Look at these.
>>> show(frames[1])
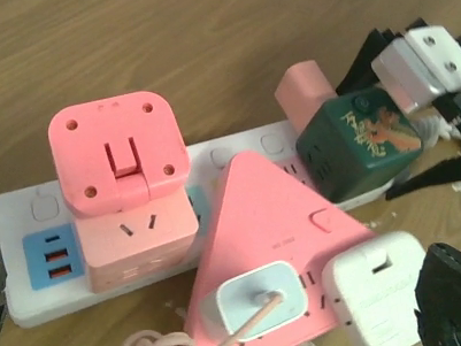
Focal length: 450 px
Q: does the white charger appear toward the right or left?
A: right
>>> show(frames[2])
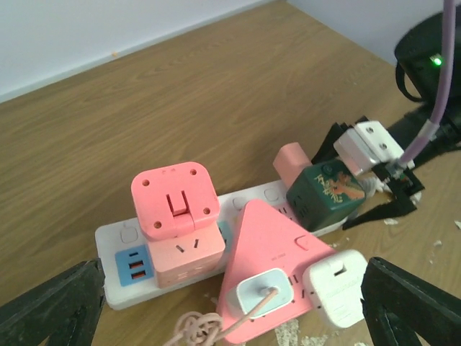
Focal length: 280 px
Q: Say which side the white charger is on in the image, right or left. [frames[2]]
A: right
